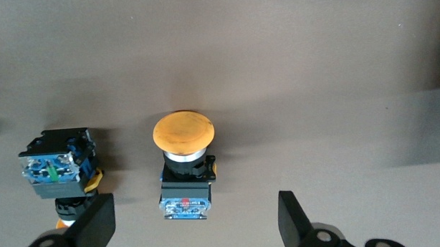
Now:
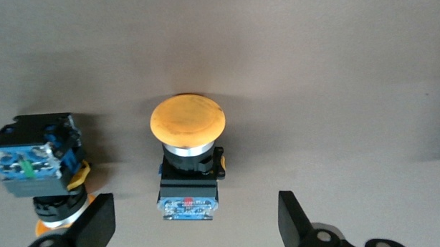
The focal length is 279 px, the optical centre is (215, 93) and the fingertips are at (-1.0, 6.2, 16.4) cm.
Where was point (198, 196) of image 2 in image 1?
[194, 197]
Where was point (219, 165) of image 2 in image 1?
[211, 171]
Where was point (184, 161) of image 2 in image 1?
[180, 166]
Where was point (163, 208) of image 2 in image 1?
[164, 208]
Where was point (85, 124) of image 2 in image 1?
[99, 137]
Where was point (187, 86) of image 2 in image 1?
[184, 104]
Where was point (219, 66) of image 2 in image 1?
[209, 88]
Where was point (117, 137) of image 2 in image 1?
[126, 147]
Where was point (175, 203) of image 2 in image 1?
[174, 204]
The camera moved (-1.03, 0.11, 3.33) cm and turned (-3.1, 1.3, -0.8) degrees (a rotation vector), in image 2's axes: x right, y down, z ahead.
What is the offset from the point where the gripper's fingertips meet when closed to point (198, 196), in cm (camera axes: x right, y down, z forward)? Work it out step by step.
In image 1: (194, 197)
Lens distortion: small
Without the rotation = (194, 197) rotated by (3.1, -1.3, 0.8) degrees = (187, 180)
Shift in y = 180 - 196 = -16 px
Pixels from centre = 180 - 93 = 87 px
Depth = (focal length × move down - pixels from centre × move ahead) / shift = (279 × 0.11 - 87 × 3.33) / (-16) = (30.69 - 289.71) / (-16) = -259.02 / (-16) = 16.2 cm
Right of the camera = (x - centre x) × depth / focal length = (198 - 215) × 16.2 / 279 = -1.0 cm
Down from the camera = (y - centre y) × depth / focal length = (196 - 93) × 16.2 / 279 = 6.0 cm
From the fingertips = (right, down, depth) - fingertips = (-1.0, 6.0, 16.2) - (-1.0, 6.2, 16.4) = (0.0, -0.2, -0.2) cm
Between the fingers? yes
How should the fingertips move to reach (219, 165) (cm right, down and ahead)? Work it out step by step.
In image 1: (211, 171)
Lens distortion: small
Without the rotation = (211, 171) rotated by (3.1, -1.3, 0.8) degrees = (204, 155)
Shift in x = 204 - 219 = -15 px
Pixels from centre = 204 - 215 = -11 px
Depth = (focal length × move right - pixels from centre × move ahead) / shift = (279 × (-1.03) - (-11) × 3.33) / (-15) = (-287.37 - (-36.63)) / (-15) = -250.74 / (-15) = 16.7 cm
Right of the camera = (x - centre x) × depth / focal length = (219 - 215) × 16.7 / 279 = 0.2 cm
Down from the camera = (y - centre y) × depth / focal length = (165 - 93) × 16.7 / 279 = 4.3 cm
From the fingertips = (right, down, depth) - fingertips = (0.2, 4.3, 16.7) - (-1.0, 6.2, 16.4) = (1.2, -1.9, 0.3) cm
Between the fingers? no
